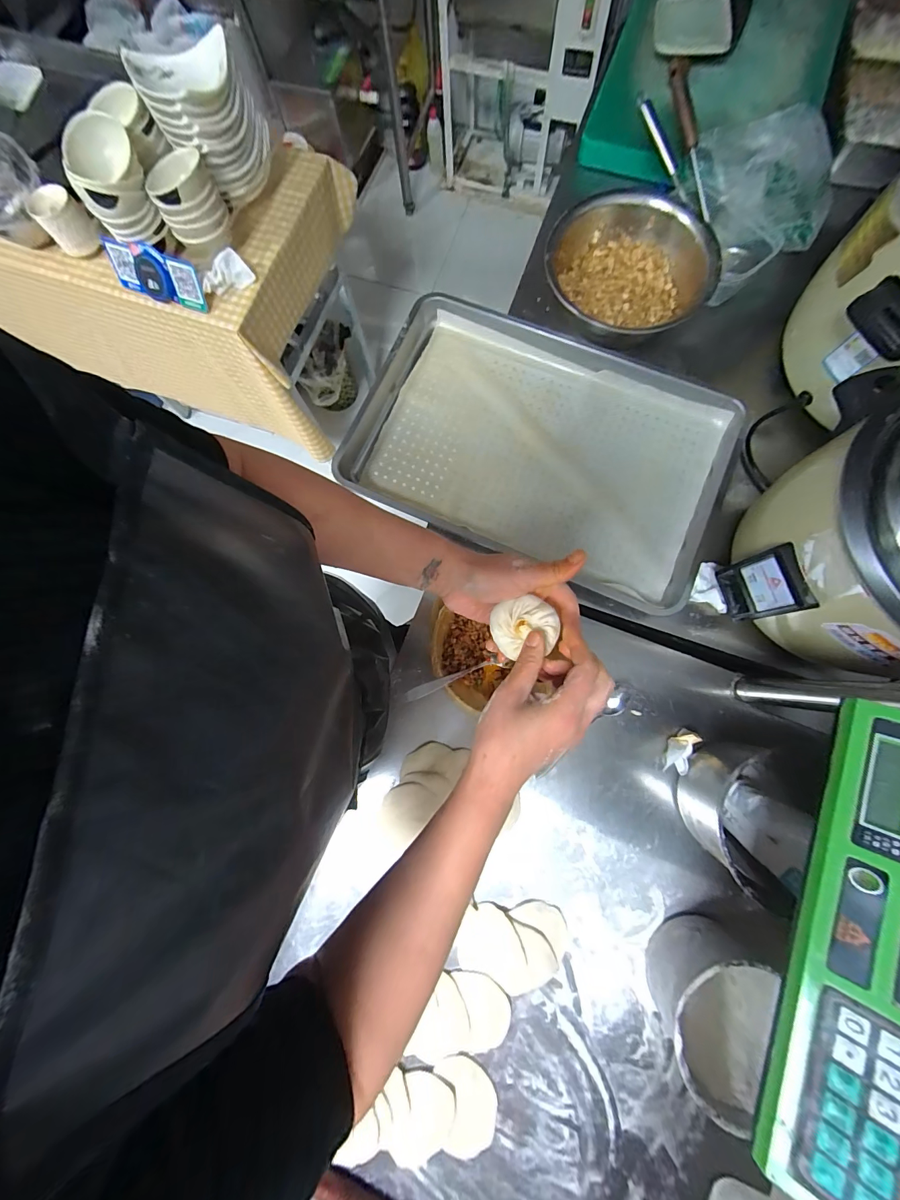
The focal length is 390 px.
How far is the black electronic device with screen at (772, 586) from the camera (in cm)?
51.3
